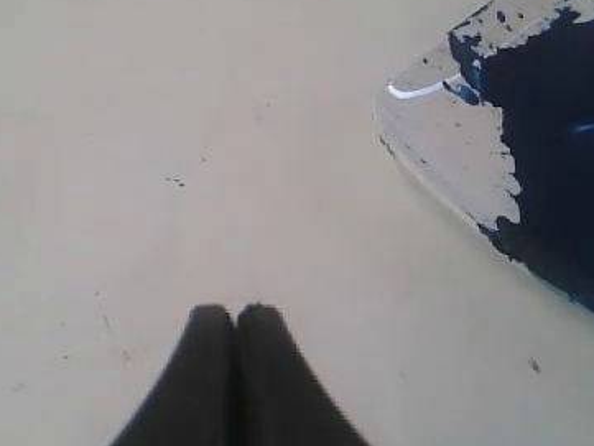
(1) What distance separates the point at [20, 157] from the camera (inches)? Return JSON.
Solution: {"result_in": 12.8}
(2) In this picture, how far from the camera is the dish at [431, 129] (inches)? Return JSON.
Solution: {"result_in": 12.3}
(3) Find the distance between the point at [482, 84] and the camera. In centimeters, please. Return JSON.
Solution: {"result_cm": 33.7}
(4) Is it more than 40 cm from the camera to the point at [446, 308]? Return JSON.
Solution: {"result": false}
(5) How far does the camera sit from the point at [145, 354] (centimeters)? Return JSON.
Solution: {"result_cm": 26.7}
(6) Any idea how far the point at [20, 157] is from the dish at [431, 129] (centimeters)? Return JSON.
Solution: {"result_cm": 16.6}
